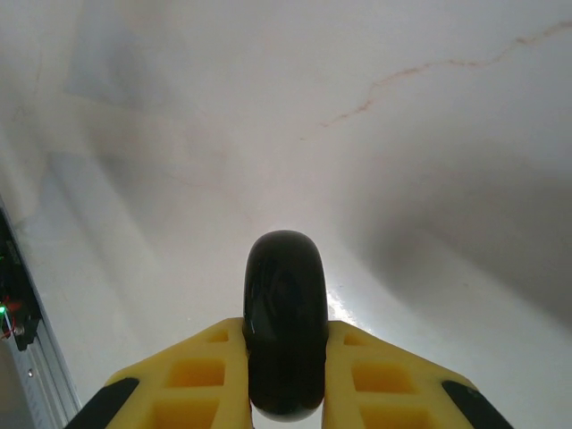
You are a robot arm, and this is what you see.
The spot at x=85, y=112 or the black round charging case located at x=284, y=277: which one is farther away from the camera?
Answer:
spot at x=85, y=112
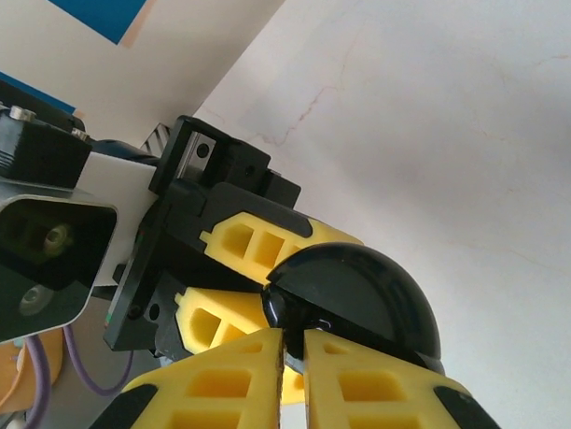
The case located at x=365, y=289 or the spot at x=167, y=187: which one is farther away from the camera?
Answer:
spot at x=167, y=187
